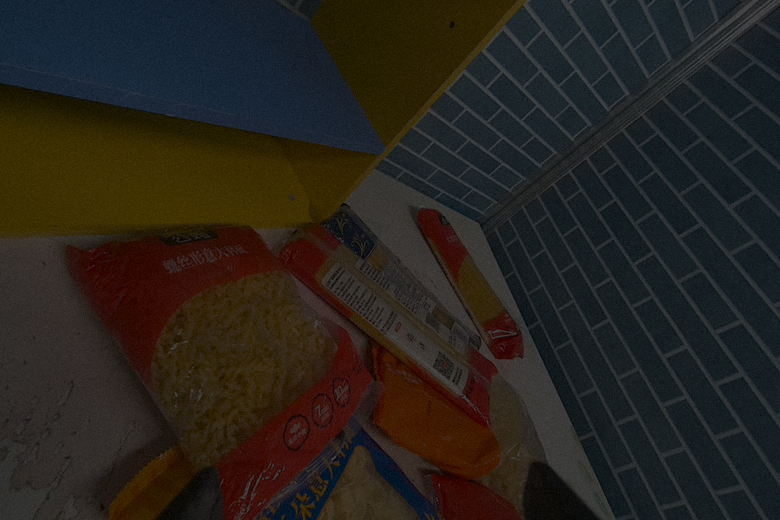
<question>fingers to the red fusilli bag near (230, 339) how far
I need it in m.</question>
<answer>around 0.233 metres</answer>
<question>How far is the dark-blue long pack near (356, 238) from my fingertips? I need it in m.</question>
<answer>around 0.446 metres</answer>
